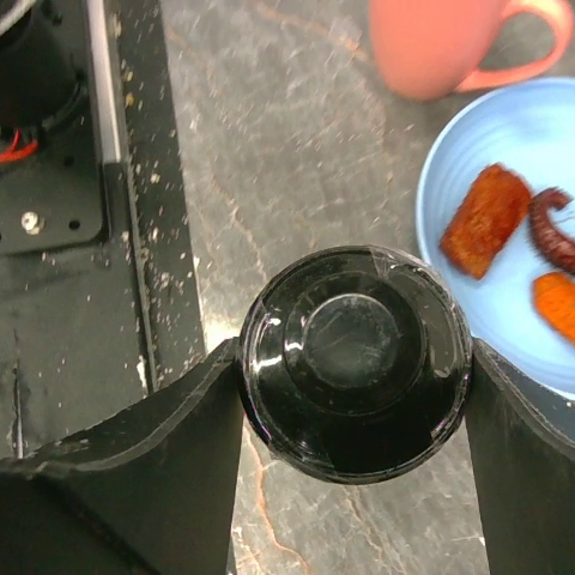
If this photo were printed on thin paper and viewed from the front, which side would the pink mug be on, right or left?
right
Would the horizontal pixel coordinate of the centre be larger than that of the pink mug?
no
